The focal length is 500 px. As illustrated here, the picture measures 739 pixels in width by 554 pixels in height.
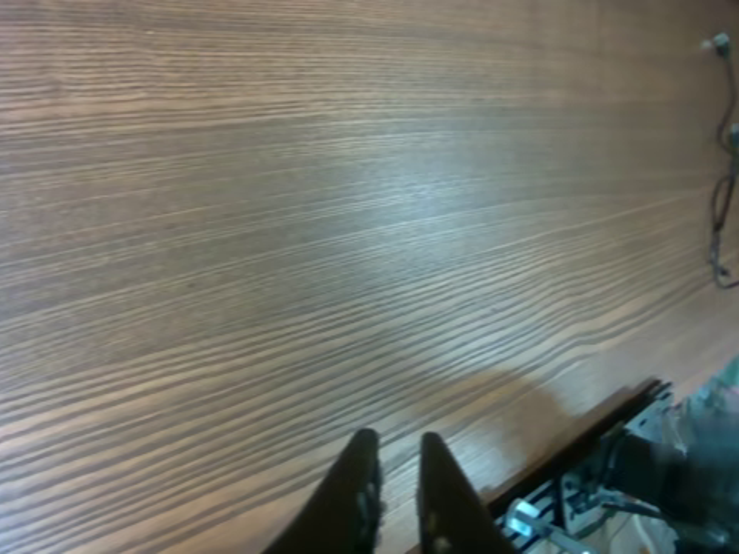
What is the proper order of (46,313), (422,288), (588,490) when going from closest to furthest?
(46,313)
(422,288)
(588,490)

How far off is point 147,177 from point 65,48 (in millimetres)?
70

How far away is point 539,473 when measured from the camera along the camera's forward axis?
488mm

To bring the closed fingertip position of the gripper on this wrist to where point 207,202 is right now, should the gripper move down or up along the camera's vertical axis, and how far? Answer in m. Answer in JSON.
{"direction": "up", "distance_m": 0.077}

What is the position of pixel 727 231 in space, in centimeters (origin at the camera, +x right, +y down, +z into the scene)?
(53.1, -6.8, 70.0)

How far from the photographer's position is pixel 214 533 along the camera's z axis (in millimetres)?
314

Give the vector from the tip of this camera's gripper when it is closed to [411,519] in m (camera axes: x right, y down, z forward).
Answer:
(0.029, 0.164, 0.308)

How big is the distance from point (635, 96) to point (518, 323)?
30.5cm

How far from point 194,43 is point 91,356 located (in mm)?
180

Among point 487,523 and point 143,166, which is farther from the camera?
point 143,166

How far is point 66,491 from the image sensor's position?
10.59 inches

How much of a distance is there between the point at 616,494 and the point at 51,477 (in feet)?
1.657

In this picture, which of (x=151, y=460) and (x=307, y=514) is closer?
(x=307, y=514)

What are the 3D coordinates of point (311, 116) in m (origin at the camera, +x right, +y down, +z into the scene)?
(-0.037, -0.105, 0.328)

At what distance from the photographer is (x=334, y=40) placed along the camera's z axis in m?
0.333

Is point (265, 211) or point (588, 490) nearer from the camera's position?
point (265, 211)

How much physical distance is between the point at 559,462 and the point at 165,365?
399 millimetres

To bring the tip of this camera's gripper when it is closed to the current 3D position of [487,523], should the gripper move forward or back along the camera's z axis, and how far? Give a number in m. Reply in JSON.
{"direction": "back", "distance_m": 0.035}

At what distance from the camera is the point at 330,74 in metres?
0.333

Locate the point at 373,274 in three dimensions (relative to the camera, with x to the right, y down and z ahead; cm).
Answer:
(0.3, -0.2, 36.3)

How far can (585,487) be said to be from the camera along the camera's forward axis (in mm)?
485

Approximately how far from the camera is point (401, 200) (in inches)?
14.66

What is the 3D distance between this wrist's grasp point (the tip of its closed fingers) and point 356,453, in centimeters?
1.5

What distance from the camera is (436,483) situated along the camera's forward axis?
7.2cm

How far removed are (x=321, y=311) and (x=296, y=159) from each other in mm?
102

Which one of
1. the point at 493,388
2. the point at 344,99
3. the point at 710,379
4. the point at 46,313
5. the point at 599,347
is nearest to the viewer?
the point at 46,313

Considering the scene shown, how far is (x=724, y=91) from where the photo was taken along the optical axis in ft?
2.173
